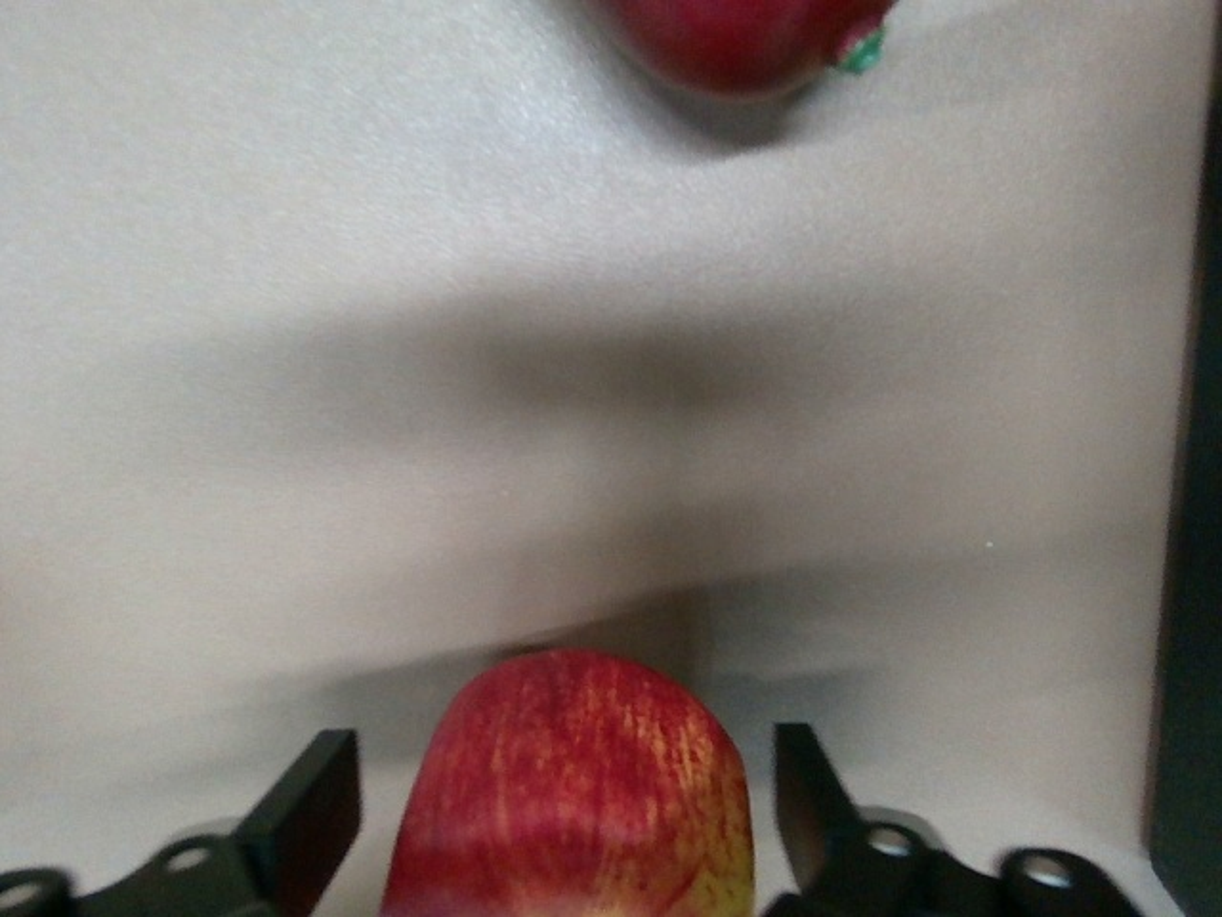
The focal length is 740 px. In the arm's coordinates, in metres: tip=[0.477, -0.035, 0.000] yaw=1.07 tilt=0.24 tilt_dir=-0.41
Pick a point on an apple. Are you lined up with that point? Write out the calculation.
Apple: pixel (575, 793)
Where the gripper would land: (571, 720)
Error right in the image ≈ 0.004 m
Error up in the image ≈ 0.025 m, ignoring height (the point only appears below the landing spot because of the viewpoint)
Image right, in the arm's axes = (cos(yaw), sin(yaw)) = (cos(1.07), sin(1.07)) = (0.480, 0.877)
Image up, in the arm's axes = (-sin(yaw), cos(yaw)) = (-0.877, 0.480)
Move = error right × image right + error up × image up = 0.004 × (0.480, 0.877) + 0.025 × (-0.877, 0.480) = (-0.020, 0.016) m
Goal = tip + move = (0.477, -0.035) + (-0.020, 0.016) = (0.457, -0.019) m
Distance to move = √((-0.020)² + 0.016²) = 0.026 m
Lined up (within 0.02 m)? 0.026 ≥ 0.02, so no
